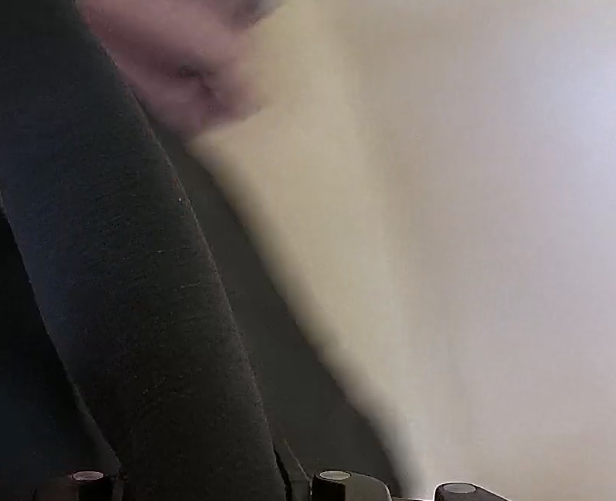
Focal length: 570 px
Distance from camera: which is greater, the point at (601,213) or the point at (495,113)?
point at (495,113)
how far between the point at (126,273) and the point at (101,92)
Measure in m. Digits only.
0.041
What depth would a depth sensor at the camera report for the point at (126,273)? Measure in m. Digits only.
0.098
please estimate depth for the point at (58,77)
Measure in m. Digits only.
0.110
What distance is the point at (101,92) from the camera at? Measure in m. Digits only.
0.110
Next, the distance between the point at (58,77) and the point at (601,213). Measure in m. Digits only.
0.648
